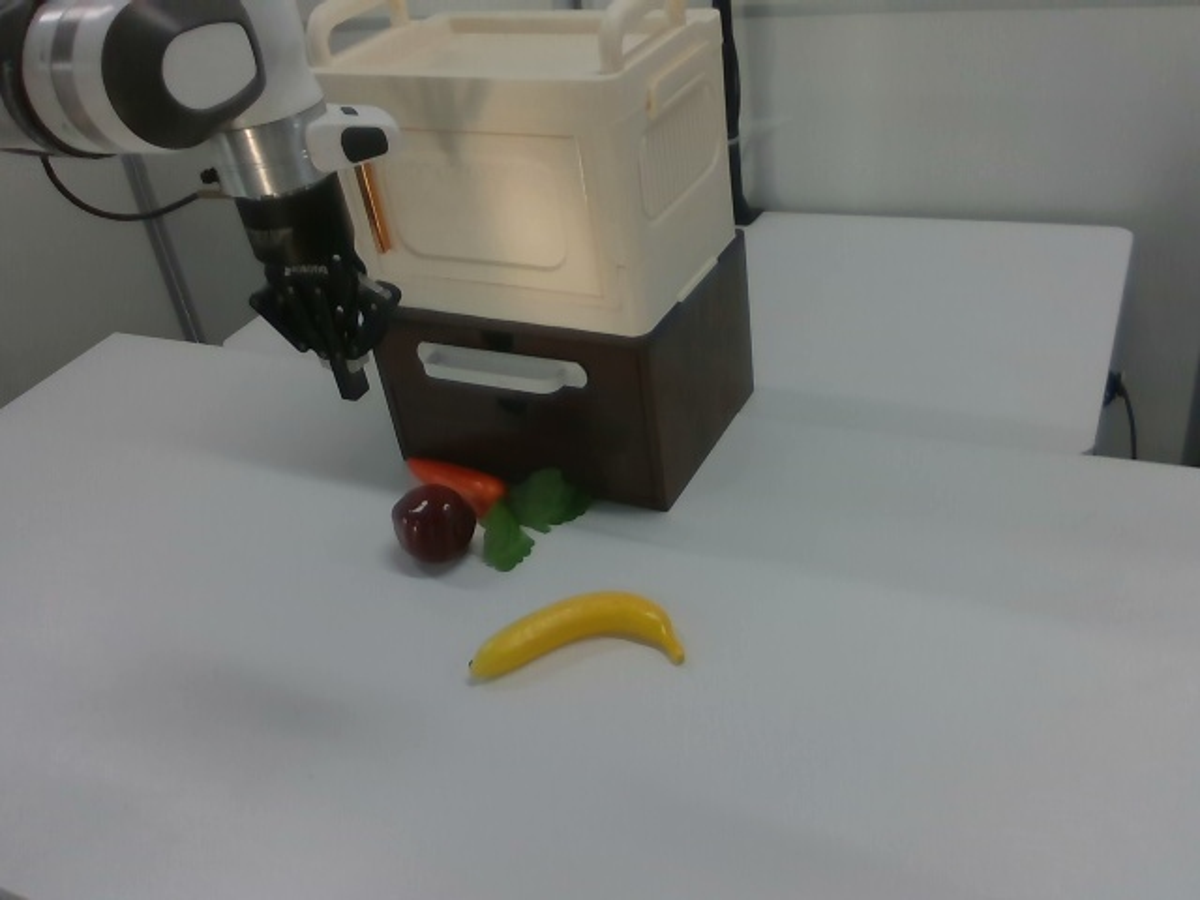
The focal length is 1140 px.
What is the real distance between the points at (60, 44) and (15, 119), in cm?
7.1
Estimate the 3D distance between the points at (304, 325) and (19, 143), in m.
0.228
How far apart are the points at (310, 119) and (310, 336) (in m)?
0.175
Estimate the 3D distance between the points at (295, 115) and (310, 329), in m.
0.170
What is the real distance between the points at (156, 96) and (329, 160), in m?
0.143
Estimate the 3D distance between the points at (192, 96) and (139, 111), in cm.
3.2
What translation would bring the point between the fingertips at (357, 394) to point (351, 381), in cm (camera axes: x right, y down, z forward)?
-0.1, -0.9, -1.8
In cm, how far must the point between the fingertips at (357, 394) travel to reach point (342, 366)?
3.4
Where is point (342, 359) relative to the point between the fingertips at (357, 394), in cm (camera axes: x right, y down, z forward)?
-0.4, -2.6, -3.3
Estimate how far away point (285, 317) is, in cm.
88.8
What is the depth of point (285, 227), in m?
0.802
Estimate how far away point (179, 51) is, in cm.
67.0
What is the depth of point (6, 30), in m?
0.697
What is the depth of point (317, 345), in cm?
88.5
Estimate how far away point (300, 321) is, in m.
0.871
